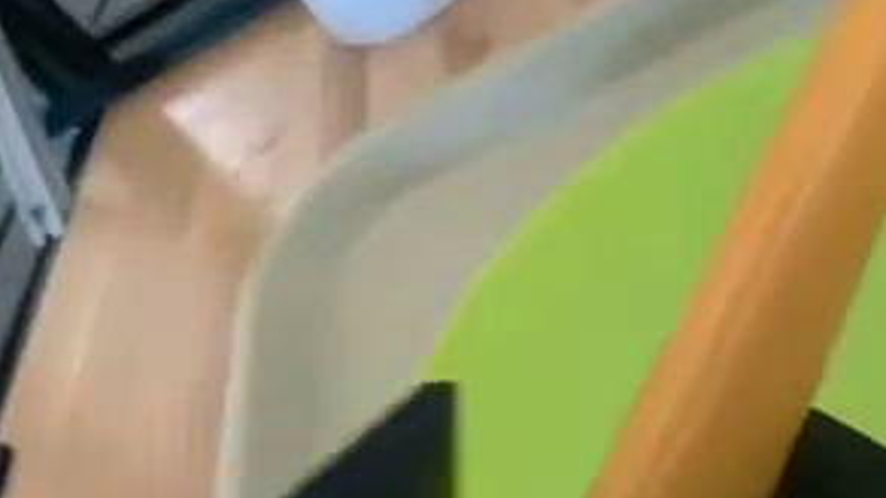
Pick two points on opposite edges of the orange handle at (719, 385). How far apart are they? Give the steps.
Physical size: about 1.3 cm
Endpoints: (659, 355), (800, 426)
Apparent size = sqrt((800 - 659)^2 + (426 - 355)^2) = 158 px
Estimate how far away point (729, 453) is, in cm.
8.1
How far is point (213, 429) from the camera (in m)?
0.321
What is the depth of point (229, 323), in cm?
35.6
